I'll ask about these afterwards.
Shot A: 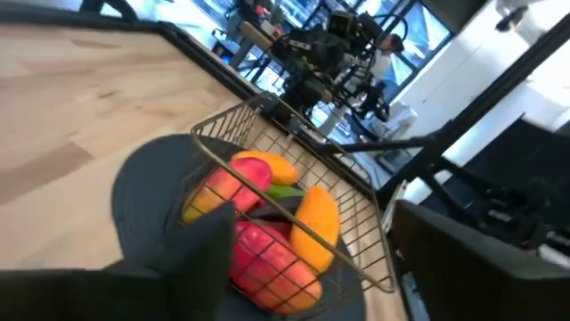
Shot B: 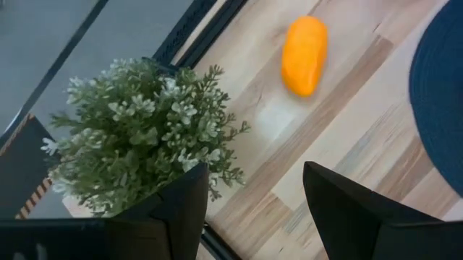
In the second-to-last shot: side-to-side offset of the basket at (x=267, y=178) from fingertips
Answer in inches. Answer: Close to 1.4 inches left.
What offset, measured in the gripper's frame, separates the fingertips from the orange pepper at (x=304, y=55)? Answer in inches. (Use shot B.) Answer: Shift 3.2 inches right, 1.8 inches up and 8.9 inches forward.
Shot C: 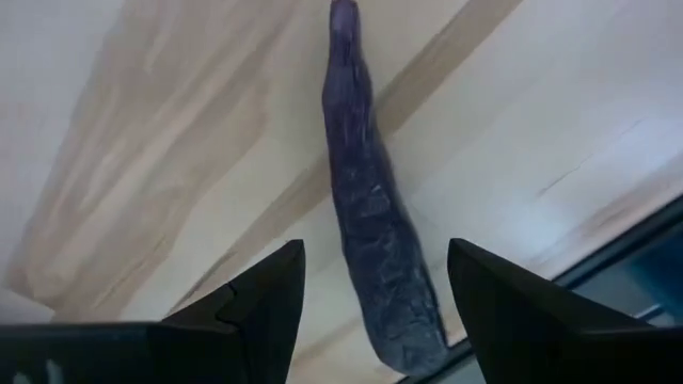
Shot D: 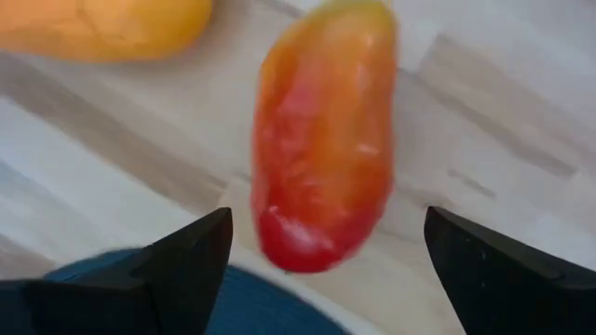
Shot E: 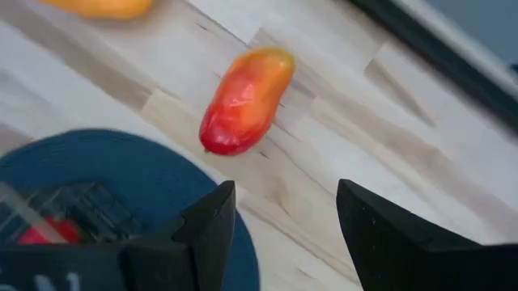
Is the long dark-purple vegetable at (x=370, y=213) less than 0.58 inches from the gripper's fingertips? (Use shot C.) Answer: No.
